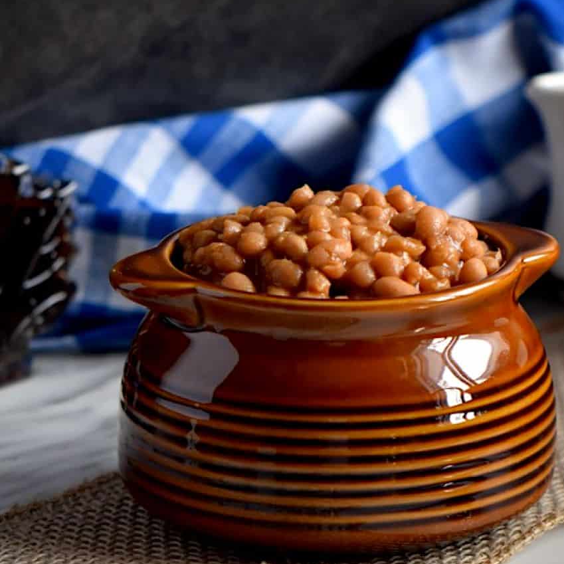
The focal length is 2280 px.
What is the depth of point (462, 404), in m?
0.686
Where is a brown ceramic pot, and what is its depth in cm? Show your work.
Position in the image: (337, 406)
Endpoints: (122, 410), (553, 403)
Size in the image = √((553 - 122)² + (410 - 403)²) = 431 px
True size ≈ 12.9 cm
Distance = focal length × true size / size in the image = 2280 × 12.9 / 431 = 68.2 cm
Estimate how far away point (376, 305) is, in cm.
67.3
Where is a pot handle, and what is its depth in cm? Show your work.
Position in the image: (158, 283)
Endpoints: (122, 258), (201, 315)
Size in the image = √((201 - 122)² + (315 - 258)²) = 97 px
True size ≈ 3.0 cm
Distance = focal length × true size / size in the image = 2280 × 3.0 / 97 = 70.5 cm
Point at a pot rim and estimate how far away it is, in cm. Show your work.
Position in the image: (177, 281)
Endpoints: (113, 285), (557, 256)
Size in the image = √((557 - 113)² + (285 - 256)²) = 445 px
True size ≈ 13.6 cm
Distance = focal length × true size / size in the image = 2280 × 13.6 / 445 = 69.7 cm
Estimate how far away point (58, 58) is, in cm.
91.3
